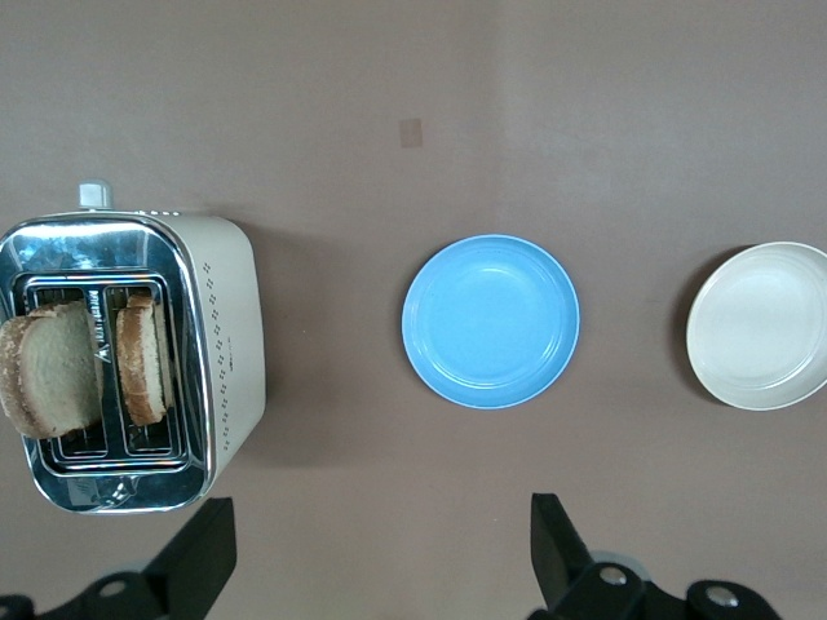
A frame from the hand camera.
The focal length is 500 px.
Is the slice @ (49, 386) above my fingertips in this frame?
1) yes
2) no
1) yes
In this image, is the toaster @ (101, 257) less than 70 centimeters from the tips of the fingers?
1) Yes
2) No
1) Yes
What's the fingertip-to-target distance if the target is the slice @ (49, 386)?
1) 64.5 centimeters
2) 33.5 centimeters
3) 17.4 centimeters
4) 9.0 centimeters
2) 33.5 centimeters
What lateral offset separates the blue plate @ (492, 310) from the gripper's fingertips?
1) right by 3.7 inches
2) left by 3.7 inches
1) right by 3.7 inches
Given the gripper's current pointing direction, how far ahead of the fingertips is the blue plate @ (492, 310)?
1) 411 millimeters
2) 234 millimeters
1) 411 millimeters
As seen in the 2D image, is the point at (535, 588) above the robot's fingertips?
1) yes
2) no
2) no
